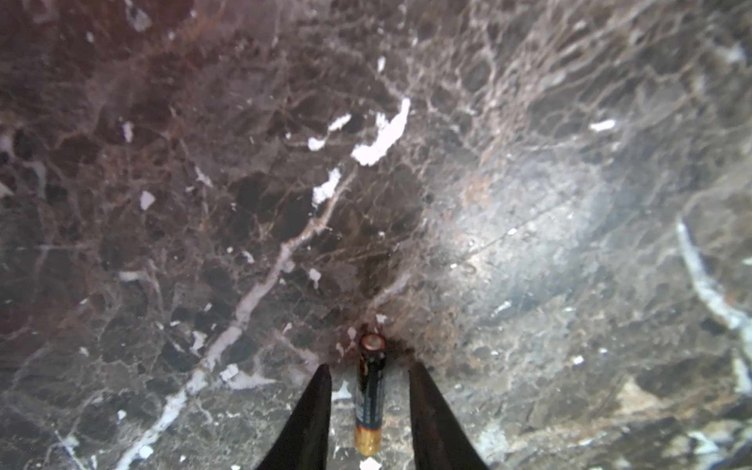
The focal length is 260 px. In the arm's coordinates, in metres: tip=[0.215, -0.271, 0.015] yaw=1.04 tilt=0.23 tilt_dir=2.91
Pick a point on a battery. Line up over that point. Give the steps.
Battery: pixel (372, 345)
Where the gripper would land: (366, 379)
Error right in the image ≈ 0.002 m
Error up in the image ≈ 0.014 m
Image right, in the arm's axes = (cos(yaw), sin(yaw)) = (cos(1.04), sin(1.04)) = (0.506, 0.862)
Image up, in the arm's axes = (-sin(yaw), cos(yaw)) = (-0.862, 0.506)
Move = error right × image right + error up × image up = 0.002 × (0.506, 0.862) + 0.014 × (-0.862, 0.506) = (-0.011, 0.009) m
Target = tip + move = (0.215, -0.271) + (-0.011, 0.009) = (0.204, -0.262) m
Distance to move = √((-0.011)² + 0.009²) = 0.014 m
Already lined up (within 0.02 m)? 0.014 < 0.02, so yes
